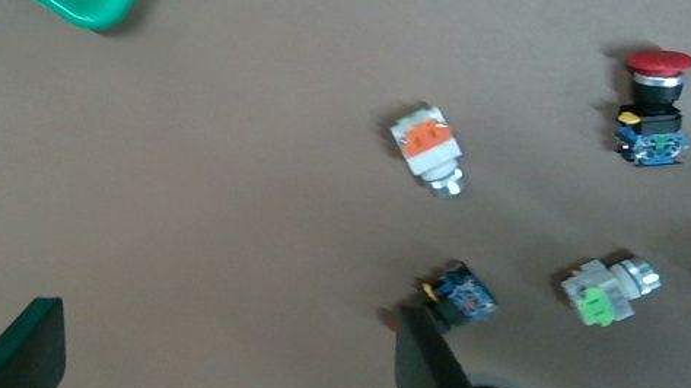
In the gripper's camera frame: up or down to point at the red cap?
Up.

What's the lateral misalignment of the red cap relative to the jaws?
27.4 centimeters right.

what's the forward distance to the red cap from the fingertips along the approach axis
22.1 centimeters.

